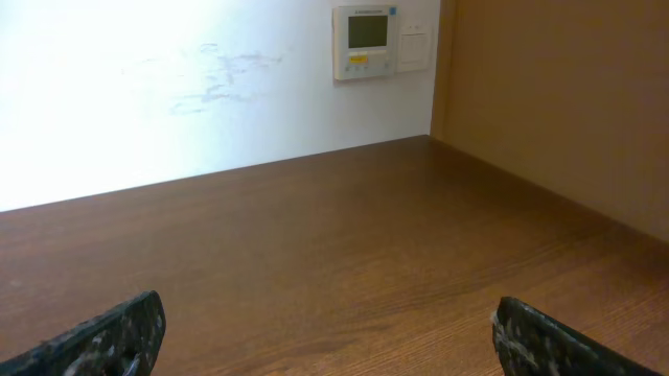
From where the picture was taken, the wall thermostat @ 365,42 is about 62.8 cm away.
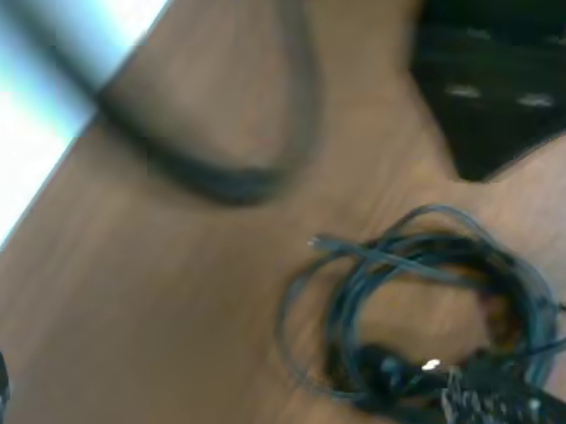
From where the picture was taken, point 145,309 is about 44.5 cm away.
